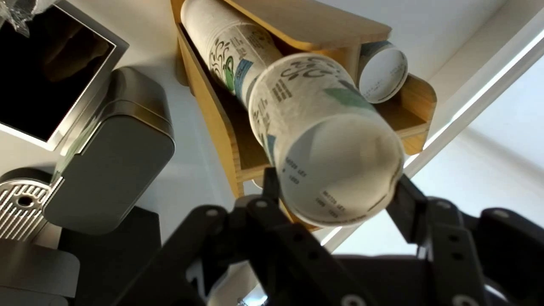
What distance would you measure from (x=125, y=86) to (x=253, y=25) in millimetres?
314

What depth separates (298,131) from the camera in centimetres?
14.4

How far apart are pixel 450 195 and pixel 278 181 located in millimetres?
993

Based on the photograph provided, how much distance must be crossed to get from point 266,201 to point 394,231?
3.258 feet

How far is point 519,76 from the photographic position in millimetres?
917

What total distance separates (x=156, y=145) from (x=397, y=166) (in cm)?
43.5

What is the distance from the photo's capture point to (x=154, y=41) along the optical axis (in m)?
0.632

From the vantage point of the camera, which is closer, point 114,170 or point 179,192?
point 114,170

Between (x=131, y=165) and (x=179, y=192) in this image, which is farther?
(x=179, y=192)

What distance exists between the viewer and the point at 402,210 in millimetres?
142

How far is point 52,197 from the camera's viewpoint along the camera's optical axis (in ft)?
1.600

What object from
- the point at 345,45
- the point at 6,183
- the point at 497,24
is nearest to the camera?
the point at 345,45

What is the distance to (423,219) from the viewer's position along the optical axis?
0.122 metres

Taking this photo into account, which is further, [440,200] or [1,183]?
[1,183]

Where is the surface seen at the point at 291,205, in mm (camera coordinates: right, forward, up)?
(8, 154, -25)

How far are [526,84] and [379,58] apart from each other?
0.863 metres

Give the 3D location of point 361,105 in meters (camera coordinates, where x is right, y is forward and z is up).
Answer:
(0.042, 0.150, 0.023)

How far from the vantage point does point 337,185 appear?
15.4 centimetres

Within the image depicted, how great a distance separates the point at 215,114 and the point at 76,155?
0.923 ft

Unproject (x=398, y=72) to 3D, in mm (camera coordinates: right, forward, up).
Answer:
(131, 330, 87)

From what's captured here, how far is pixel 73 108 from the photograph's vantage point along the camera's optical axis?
0.641 meters

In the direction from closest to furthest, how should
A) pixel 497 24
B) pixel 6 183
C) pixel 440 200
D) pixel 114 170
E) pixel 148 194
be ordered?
pixel 440 200 → pixel 114 170 → pixel 6 183 → pixel 148 194 → pixel 497 24

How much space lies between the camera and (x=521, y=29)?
88.4cm
